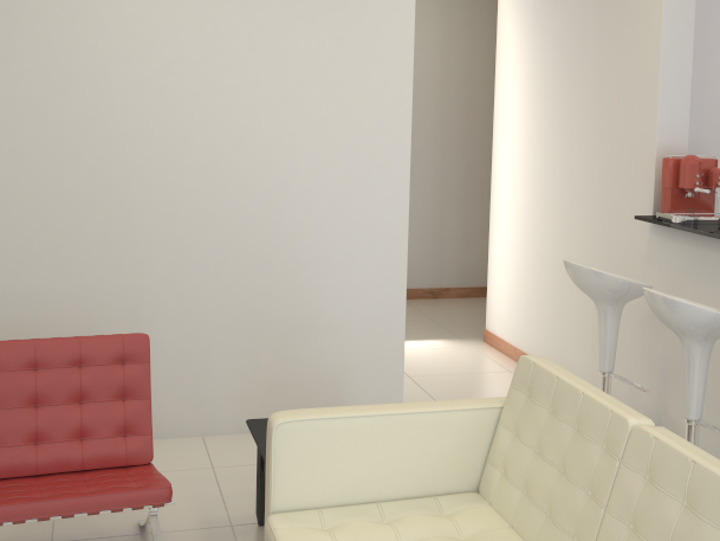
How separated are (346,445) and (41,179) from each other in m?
2.47

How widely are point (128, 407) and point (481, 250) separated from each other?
570cm

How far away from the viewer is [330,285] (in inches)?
221

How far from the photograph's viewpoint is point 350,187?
5548 mm

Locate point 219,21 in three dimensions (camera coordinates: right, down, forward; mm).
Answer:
(-708, -1249, 5241)

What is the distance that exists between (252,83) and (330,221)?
2.72 feet

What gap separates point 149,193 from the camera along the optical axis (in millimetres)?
5301

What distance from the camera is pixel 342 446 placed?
137 inches

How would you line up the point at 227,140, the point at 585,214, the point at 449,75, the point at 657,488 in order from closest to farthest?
the point at 657,488
the point at 227,140
the point at 585,214
the point at 449,75

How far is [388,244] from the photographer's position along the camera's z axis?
18.5 feet

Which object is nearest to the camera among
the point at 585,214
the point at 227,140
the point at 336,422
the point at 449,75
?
the point at 336,422

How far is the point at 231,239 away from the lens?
5.44 m

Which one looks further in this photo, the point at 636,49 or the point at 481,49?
the point at 481,49

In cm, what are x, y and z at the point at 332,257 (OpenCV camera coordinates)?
(-14, -7, 559)

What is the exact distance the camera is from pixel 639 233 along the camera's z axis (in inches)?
218

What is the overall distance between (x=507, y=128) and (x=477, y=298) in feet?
8.28

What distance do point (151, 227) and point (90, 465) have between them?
5.07 ft

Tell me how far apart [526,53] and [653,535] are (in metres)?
4.82

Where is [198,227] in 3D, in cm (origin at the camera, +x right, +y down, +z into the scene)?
(-82, -22, 539)

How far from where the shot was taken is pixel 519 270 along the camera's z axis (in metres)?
7.14

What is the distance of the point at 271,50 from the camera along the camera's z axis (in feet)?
17.5

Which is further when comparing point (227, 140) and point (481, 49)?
point (481, 49)
